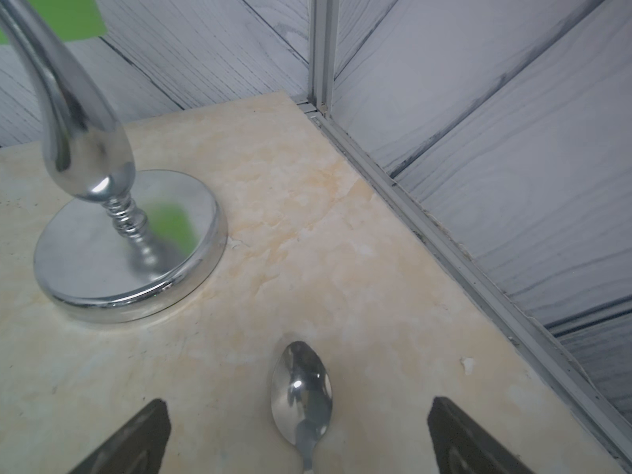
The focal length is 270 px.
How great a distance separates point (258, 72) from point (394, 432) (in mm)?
443

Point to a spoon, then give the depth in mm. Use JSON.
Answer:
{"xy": [301, 394], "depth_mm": 146}

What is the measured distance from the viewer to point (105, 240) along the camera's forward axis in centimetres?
19.8

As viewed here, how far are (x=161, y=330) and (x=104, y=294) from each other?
4.4 cm

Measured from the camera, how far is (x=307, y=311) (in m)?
0.20

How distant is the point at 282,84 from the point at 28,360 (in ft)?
1.40

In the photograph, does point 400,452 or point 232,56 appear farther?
point 232,56

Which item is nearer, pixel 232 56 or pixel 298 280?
pixel 298 280

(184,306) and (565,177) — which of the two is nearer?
(184,306)

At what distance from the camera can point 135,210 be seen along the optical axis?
7.86 inches

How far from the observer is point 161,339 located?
175 mm

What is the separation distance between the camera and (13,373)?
0.16m

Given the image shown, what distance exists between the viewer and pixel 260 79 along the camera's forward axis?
41.3 cm

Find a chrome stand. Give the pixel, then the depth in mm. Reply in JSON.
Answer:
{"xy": [122, 262], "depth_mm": 185}

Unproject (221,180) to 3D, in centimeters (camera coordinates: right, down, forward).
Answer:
(-10.1, -5.5, 27.9)

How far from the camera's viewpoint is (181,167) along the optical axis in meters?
0.29

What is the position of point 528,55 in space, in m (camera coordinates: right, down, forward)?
(0.169, -0.135, 0.230)

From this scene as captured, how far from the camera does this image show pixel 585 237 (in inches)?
8.57

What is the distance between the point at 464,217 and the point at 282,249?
191mm
